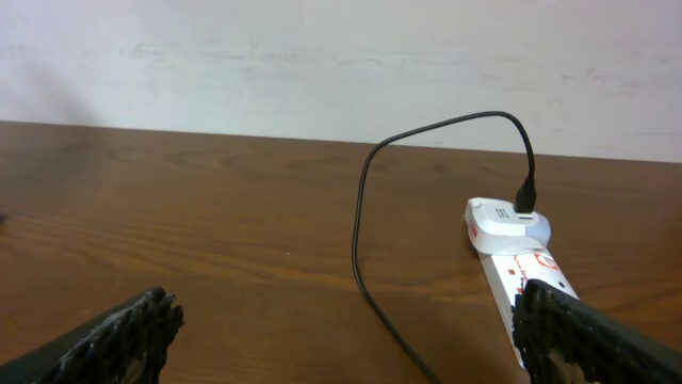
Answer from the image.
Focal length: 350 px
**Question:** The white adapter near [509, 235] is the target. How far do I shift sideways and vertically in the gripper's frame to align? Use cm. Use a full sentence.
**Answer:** The in-plane displacement from the gripper axis to the white adapter near [509, 235] amounts to 16.2 centimetres right and 10.4 centimetres down.

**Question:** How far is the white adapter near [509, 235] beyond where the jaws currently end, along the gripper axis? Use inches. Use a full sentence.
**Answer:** Along the gripper's pointing direction, the white adapter near [509, 235] lies ahead of the fingertips by 8.3 inches.

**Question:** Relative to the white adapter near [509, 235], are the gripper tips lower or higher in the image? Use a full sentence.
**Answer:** The gripper tips are lower in the image.

